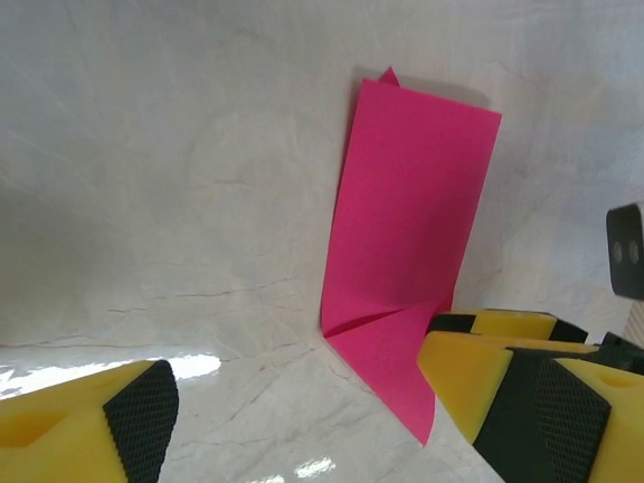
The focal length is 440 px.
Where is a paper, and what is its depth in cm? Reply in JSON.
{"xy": [418, 155], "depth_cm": 18.4}
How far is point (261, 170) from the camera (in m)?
0.133
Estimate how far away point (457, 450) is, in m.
0.299
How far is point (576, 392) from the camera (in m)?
0.078
